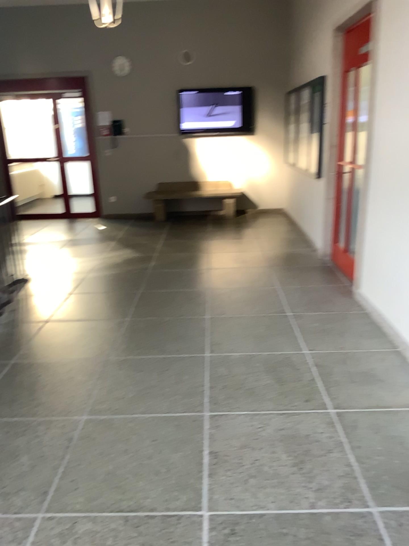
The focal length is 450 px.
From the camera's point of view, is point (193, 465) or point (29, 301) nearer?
point (193, 465)

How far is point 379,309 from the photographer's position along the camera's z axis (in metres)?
3.54

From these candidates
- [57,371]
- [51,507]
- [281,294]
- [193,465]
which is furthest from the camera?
[281,294]

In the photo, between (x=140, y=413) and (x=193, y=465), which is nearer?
(x=193, y=465)

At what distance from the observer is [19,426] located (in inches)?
97.0

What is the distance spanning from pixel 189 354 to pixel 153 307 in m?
0.94

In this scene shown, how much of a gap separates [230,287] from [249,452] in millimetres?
2320

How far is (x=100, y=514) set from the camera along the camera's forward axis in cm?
188

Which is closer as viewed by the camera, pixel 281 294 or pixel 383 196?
pixel 383 196

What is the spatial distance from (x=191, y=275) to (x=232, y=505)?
3053mm

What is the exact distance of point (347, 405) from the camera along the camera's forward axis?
252 centimetres

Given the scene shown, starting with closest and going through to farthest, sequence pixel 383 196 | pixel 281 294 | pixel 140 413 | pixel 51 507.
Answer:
1. pixel 51 507
2. pixel 140 413
3. pixel 383 196
4. pixel 281 294

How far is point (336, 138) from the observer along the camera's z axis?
188 inches

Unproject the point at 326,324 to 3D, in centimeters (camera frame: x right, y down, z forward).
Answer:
(95, 42, 356)

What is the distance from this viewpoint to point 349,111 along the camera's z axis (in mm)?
4465

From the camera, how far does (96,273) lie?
4.97m

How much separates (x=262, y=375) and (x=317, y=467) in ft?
2.73

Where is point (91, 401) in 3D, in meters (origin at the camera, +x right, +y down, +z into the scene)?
(-0.67, 0.76, 2.66)

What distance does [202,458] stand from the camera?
216cm

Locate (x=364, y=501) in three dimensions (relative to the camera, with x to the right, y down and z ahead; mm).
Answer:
(665, 961, 1889)

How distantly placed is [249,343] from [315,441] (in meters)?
1.12

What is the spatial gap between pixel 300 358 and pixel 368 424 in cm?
75

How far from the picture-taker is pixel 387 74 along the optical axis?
10.7 ft
